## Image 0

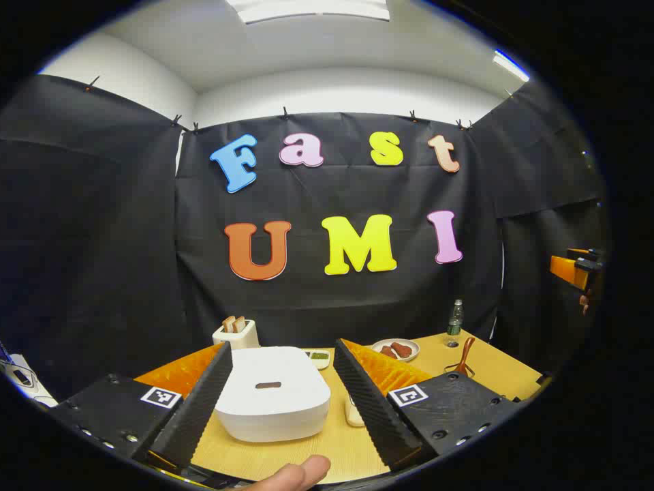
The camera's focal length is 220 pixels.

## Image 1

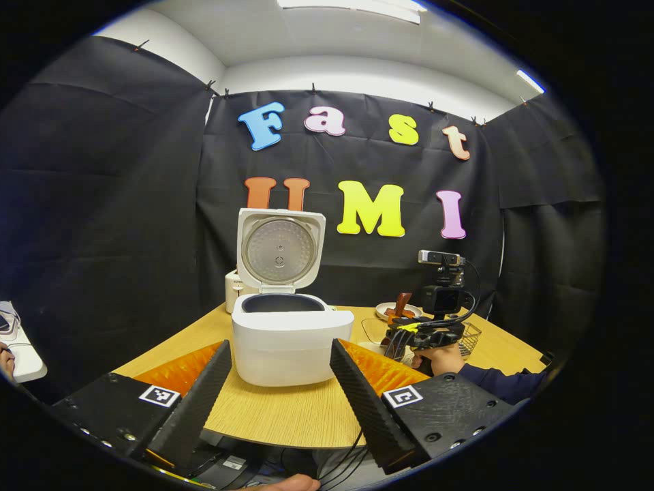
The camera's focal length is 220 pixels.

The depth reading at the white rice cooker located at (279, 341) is 11.7 inches.
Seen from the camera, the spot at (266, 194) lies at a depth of 36.8 inches.
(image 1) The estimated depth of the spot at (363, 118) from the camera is 38.2 inches.
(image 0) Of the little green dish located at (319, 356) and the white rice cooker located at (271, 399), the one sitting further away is the little green dish.
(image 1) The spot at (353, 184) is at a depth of 38.5 inches.
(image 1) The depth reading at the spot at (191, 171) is 31.9 inches.
